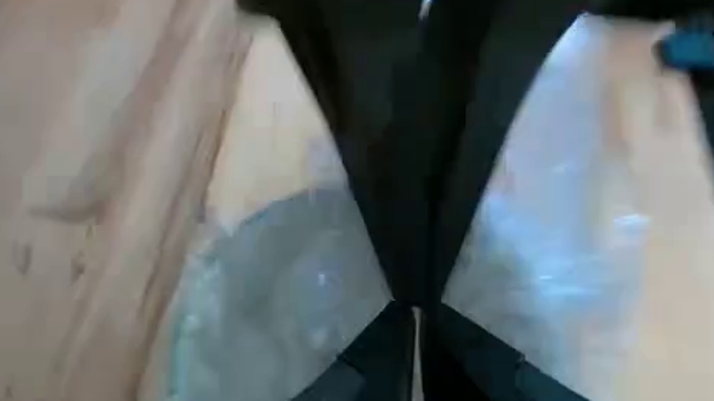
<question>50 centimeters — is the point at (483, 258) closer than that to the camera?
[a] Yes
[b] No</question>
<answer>a</answer>
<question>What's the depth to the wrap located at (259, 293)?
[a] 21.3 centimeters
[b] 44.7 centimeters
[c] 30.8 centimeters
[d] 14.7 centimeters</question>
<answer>a</answer>
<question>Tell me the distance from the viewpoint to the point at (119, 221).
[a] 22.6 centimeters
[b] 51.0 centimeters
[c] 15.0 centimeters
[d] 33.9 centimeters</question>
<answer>a</answer>
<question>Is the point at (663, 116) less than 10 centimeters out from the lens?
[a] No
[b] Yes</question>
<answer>a</answer>
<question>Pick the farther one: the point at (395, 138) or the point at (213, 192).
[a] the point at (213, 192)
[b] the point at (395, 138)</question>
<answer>a</answer>
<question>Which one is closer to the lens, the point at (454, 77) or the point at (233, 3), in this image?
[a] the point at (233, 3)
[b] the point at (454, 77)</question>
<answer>b</answer>
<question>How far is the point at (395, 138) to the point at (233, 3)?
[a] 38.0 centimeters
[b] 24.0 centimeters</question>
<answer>b</answer>
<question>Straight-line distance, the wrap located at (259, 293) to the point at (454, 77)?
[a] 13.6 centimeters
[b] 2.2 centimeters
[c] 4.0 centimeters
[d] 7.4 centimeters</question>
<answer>a</answer>
